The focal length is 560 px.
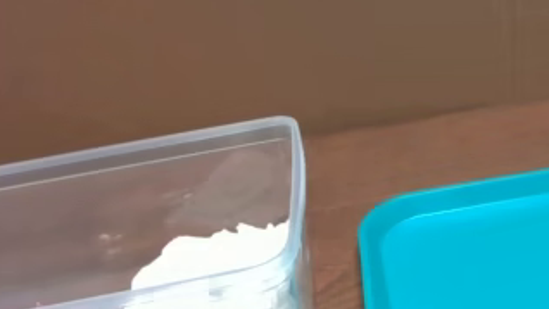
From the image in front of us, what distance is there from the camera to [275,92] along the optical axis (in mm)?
628

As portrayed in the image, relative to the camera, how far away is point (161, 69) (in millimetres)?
636

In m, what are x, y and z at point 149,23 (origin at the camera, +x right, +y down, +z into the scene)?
(-0.123, -0.133, 0.614)

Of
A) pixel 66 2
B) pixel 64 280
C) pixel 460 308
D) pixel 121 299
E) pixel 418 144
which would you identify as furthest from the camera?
pixel 66 2

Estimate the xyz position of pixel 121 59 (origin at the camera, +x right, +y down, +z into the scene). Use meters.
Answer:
(-0.156, -0.099, 0.637)

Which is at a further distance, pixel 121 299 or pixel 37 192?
pixel 37 192

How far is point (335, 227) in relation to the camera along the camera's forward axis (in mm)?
452

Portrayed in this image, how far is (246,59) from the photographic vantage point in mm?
617

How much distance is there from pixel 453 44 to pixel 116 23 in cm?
34.8

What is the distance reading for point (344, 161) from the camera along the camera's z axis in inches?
21.82

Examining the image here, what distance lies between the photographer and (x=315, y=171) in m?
0.55

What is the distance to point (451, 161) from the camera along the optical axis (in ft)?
1.66

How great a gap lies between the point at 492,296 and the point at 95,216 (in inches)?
11.64

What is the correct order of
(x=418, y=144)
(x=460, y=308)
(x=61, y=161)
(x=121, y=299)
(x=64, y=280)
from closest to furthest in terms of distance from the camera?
(x=121, y=299), (x=460, y=308), (x=61, y=161), (x=64, y=280), (x=418, y=144)

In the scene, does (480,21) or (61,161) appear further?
(480,21)

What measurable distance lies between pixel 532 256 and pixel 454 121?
254 mm

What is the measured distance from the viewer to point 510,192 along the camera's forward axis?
0.42 m

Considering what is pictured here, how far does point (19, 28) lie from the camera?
63.8 centimetres

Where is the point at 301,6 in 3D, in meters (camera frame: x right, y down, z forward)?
(0.030, -0.150, 0.582)

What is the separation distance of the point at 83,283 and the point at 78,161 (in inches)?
3.95

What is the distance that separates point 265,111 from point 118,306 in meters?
0.40

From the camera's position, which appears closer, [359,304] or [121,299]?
[121,299]

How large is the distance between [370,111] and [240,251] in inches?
10.98
